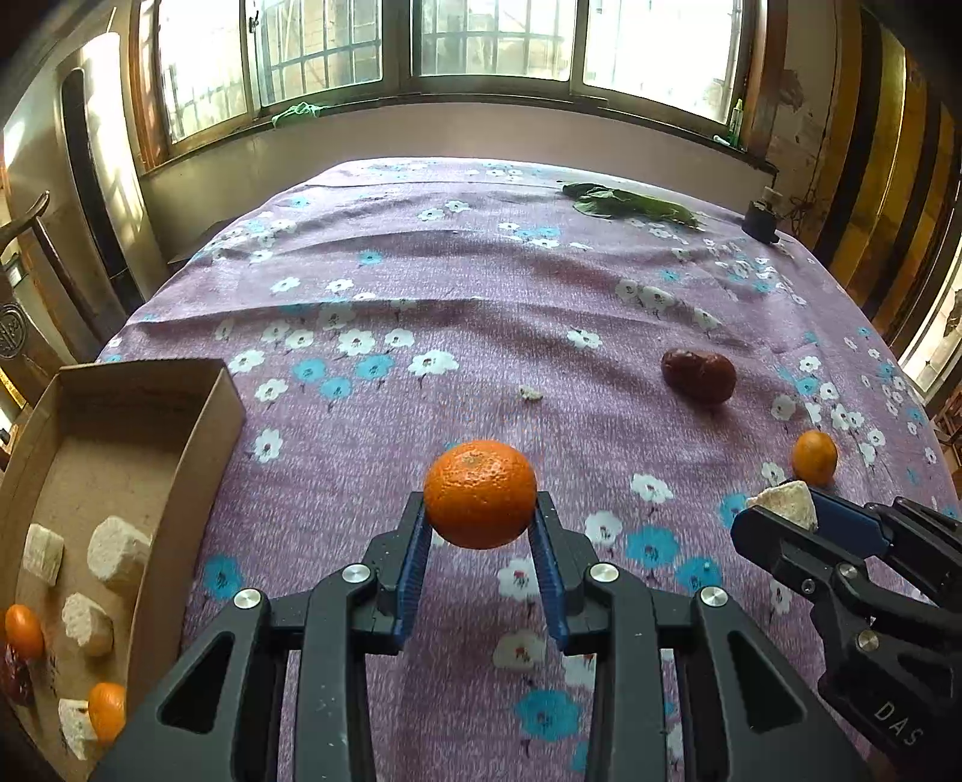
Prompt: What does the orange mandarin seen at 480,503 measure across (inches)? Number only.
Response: 1.3

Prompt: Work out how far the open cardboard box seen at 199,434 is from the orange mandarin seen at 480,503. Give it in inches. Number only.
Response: 5.2

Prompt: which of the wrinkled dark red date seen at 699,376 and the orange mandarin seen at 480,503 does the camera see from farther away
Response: wrinkled dark red date

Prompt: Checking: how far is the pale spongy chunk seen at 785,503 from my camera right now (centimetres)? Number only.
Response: 9.2

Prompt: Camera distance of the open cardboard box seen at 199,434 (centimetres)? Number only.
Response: 13.1

